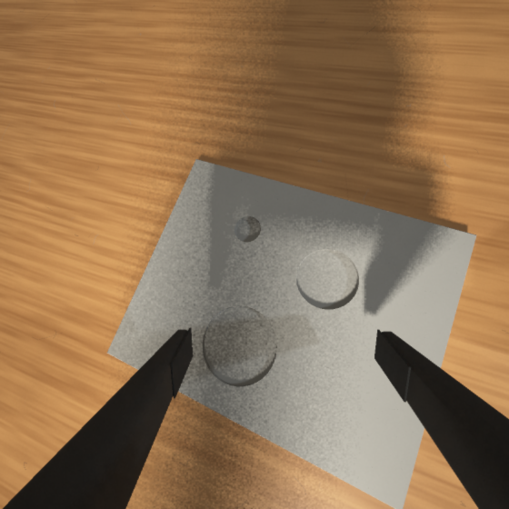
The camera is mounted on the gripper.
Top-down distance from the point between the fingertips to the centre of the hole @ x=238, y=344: 2.8 cm
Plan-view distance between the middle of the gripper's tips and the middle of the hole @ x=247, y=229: 7.0 cm
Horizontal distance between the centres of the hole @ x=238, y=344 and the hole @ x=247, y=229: 7.0 cm
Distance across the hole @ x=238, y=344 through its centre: 4.4 cm
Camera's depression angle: 73°
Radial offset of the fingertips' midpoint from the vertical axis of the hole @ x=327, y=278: 4.1 cm
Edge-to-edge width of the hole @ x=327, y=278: 3.5 cm
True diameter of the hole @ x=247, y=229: 1.7 cm
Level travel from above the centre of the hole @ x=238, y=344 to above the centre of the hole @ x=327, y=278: 6.4 cm
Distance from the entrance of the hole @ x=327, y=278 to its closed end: 0.4 cm
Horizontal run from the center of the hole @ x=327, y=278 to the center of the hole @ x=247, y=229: 5.7 cm
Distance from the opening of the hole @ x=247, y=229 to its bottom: 0.6 cm
